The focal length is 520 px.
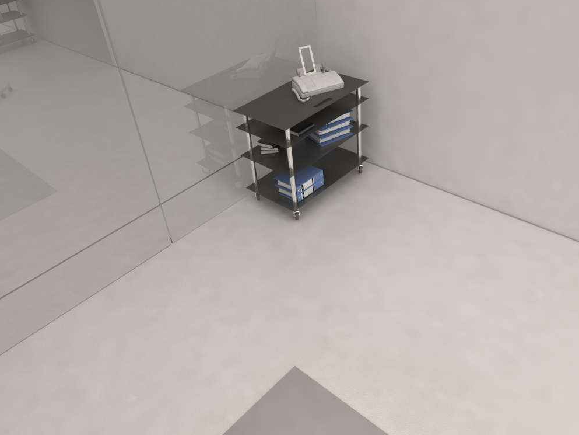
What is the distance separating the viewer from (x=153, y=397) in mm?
3028

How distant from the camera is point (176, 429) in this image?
9.36ft

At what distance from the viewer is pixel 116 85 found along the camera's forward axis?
328 cm

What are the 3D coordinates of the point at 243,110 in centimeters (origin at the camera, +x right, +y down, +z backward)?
(-35, -83, -398)

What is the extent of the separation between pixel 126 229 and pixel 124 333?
29.8 inches

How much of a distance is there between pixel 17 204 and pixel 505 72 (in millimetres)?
3238

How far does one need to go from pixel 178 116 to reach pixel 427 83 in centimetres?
190

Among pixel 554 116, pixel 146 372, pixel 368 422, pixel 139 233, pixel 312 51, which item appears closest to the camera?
pixel 368 422

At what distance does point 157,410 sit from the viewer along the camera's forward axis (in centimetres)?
296

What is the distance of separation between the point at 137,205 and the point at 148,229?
24 centimetres

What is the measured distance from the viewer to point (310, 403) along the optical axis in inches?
114

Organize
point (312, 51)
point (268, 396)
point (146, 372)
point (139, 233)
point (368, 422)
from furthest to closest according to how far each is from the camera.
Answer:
point (312, 51), point (139, 233), point (146, 372), point (268, 396), point (368, 422)

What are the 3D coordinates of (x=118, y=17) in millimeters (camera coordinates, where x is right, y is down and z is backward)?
(-1034, -1206, -3114)

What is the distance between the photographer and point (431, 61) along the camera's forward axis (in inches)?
151

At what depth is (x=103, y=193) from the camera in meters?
3.50

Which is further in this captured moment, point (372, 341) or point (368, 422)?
point (372, 341)

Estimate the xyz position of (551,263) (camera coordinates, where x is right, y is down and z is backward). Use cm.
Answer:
(182, 32, -359)

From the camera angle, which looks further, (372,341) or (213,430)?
(372,341)

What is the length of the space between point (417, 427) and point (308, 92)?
8.23 ft

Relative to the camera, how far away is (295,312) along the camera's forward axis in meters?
3.45

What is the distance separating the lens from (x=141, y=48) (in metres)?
3.30

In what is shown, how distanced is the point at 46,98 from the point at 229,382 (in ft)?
6.45

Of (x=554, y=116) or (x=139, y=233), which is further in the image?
(x=139, y=233)
